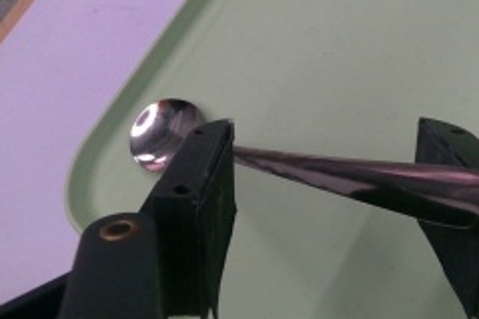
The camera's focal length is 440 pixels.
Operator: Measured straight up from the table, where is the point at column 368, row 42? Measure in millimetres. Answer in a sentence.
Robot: It's 0 mm up.
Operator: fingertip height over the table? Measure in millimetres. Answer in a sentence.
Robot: I'd estimate 43 mm.
